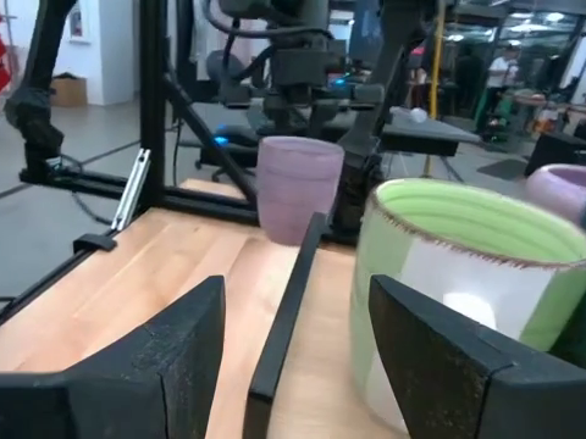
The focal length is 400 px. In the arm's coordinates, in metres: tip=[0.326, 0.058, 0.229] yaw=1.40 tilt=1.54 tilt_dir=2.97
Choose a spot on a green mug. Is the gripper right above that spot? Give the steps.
Green mug: pixel (463, 281)
Going straight down, the gripper lands: below the picture
Error right in the picture ≈ 0.057 m
Error up in the picture ≈ 0.019 m
Picture right, in the arm's axes = (cos(yaw), sin(yaw)) = (cos(1.40), sin(1.40)) = (0.170, 0.985)
Picture up, in the arm's axes = (-sin(yaw), cos(yaw)) = (-0.985, 0.170)
Move = error right · picture right + error up · picture up = 0.057 · (0.170, 0.985) + 0.019 · (-0.985, 0.170) = (-0.009, 0.059) m
Goal = tip + move = (0.326, 0.058) + (-0.009, 0.059) = (0.317, 0.117) m
Length of the move = √((-0.009)² + 0.059²) = 0.060 m
Lined up (within 0.02 m)? 0.060 ≥ 0.02, so no
